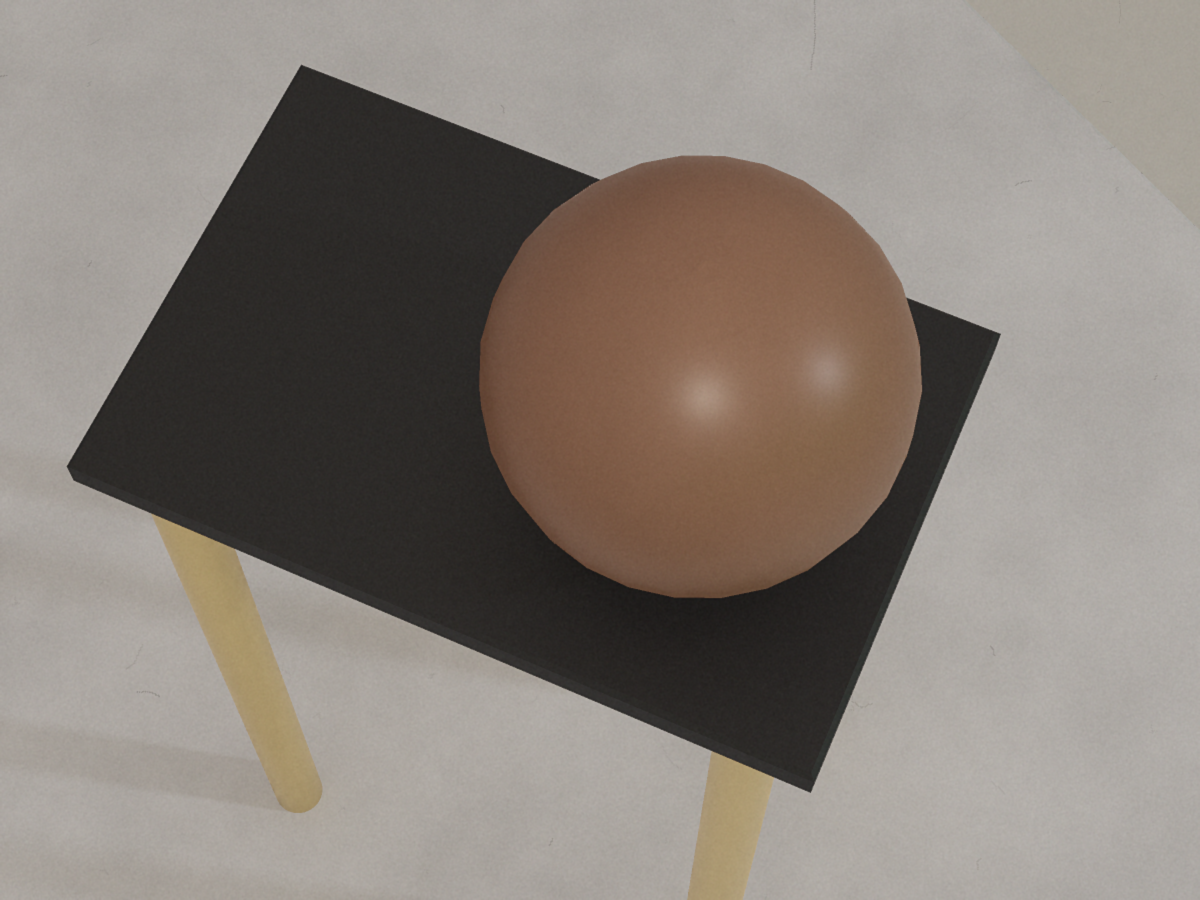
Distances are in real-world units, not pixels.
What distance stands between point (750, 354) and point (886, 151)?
33.6 centimetres

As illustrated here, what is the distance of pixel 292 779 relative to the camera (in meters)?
0.55

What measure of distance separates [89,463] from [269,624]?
0.682 ft

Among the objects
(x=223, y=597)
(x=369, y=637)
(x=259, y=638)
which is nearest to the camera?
(x=223, y=597)

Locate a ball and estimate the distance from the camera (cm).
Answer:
(700, 376), 32.4 cm

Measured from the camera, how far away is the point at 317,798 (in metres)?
0.57

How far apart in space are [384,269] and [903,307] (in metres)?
0.10

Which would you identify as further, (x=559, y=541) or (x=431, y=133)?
(x=431, y=133)

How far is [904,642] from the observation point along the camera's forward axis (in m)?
0.59

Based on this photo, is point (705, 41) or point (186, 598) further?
point (705, 41)

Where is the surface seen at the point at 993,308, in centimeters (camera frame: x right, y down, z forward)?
(10.5, -3.8, 62.8)

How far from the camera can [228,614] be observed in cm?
44.5

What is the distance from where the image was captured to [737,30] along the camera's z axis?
0.66 metres

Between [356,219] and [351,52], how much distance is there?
266 mm

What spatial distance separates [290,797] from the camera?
0.56 meters

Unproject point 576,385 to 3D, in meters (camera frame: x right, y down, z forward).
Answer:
(-0.003, -0.009, 0.329)

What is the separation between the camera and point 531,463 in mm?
339

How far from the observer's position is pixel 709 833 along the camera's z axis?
1.415 ft
